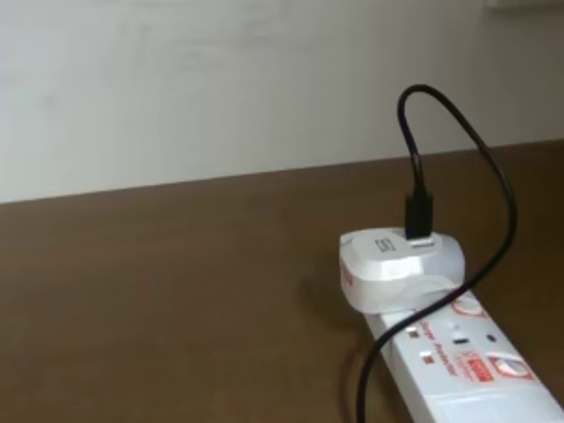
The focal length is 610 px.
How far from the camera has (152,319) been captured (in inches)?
16.19

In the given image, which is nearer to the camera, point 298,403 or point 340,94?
point 298,403

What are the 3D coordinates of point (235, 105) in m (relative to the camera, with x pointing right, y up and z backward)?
(-0.048, 0.103, -0.601)

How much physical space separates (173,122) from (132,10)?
0.361ft

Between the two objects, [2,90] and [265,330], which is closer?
[265,330]

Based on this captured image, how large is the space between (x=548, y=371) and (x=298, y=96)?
349 millimetres

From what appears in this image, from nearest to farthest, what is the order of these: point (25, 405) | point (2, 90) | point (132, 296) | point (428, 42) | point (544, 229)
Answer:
point (25, 405), point (132, 296), point (544, 229), point (2, 90), point (428, 42)

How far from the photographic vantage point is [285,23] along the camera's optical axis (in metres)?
0.577

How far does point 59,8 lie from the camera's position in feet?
1.739

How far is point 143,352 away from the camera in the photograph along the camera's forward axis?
37.9 centimetres

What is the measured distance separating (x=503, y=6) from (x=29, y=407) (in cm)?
53.4

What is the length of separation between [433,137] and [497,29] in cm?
11.6

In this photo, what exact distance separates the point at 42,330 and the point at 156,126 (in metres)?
0.257

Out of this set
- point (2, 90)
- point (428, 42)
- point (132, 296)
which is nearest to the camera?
point (132, 296)

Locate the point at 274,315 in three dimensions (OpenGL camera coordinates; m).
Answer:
(-0.006, -0.071, -0.414)

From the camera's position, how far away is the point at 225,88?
1.940ft

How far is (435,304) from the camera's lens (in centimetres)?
37.2

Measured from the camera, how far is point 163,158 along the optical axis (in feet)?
1.998

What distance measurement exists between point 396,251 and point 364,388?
0.283ft

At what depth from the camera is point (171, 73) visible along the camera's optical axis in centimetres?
57.5

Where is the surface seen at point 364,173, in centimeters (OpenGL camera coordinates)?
(8.0, 3.7, -62.5)

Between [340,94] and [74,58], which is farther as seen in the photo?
[340,94]

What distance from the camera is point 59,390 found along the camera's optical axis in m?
0.347
